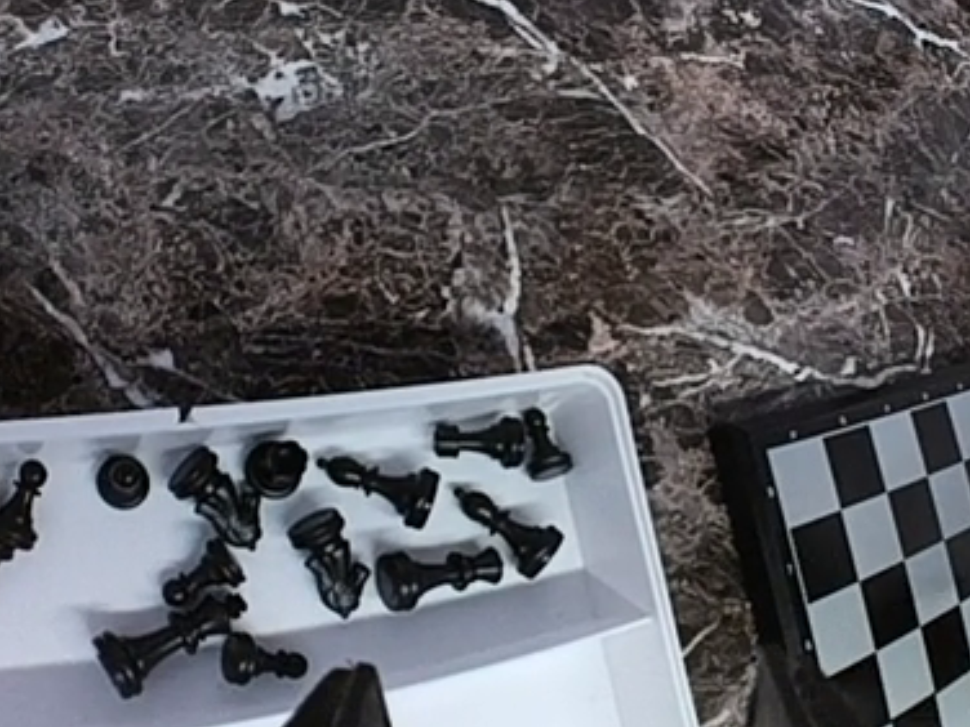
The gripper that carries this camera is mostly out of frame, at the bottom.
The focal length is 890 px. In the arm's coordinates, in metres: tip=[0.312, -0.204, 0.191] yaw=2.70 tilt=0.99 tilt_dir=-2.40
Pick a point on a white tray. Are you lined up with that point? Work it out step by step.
White tray: pixel (540, 710)
Spot straight below the gripper: (272, 663)
Offset right in the picture ≈ 0.090 m
Offset up in the picture ≈ -0.014 m
Picture right, in the arm's axes = (cos(yaw), sin(yaw)) = (cos(2.70), sin(2.70)) = (-0.904, 0.427)
Picture up, in the arm's axes = (-sin(yaw), cos(yaw)) = (-0.427, -0.904)
Move = offset right * picture right + offset up * picture up = 0.090 * (-0.904, 0.427) + (-0.014) * (-0.427, -0.904) = (-0.075, 0.051) m
Target = tip + move = (0.312, -0.204) + (-0.075, 0.051) = (0.237, -0.153) m
Length of the move = sqrt((-0.075)^2 + 0.051^2) = 0.091 m
Lined up (within 0.02 m)? 0.091 >= 0.02, so no
